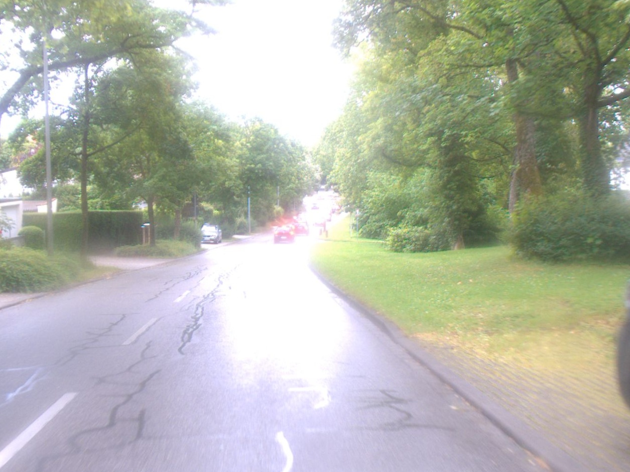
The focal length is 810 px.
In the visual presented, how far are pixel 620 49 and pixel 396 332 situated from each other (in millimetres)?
7647

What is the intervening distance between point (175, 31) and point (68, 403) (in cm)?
1746

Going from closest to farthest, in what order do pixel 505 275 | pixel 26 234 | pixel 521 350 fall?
pixel 521 350, pixel 505 275, pixel 26 234

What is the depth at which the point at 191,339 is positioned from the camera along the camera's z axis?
1081 cm

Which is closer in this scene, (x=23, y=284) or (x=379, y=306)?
(x=379, y=306)

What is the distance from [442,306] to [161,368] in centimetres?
556

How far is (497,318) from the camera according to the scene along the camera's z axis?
38.2 ft

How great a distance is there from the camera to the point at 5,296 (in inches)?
728

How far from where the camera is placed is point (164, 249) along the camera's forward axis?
4693 centimetres

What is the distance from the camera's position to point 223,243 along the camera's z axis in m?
72.5

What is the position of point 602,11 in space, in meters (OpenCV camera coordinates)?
(5.35, -4.00, 15.31)

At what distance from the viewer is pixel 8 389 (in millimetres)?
7400

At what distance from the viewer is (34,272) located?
20043mm

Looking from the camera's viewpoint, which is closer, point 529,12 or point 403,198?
point 529,12

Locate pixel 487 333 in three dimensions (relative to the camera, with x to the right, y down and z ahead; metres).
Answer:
(2.29, 1.24, 10.95)

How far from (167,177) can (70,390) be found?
118 ft

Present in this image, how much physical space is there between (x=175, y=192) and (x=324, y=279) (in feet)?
88.2

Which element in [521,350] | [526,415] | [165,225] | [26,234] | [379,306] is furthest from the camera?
[165,225]

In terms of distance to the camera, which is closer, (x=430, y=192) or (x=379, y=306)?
(x=379, y=306)

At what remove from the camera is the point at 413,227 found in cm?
4603

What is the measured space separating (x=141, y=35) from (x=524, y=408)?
20.2 meters

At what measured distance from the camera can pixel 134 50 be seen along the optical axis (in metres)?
27.3

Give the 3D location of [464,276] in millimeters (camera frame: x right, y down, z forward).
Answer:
(2940, 758, 16250)
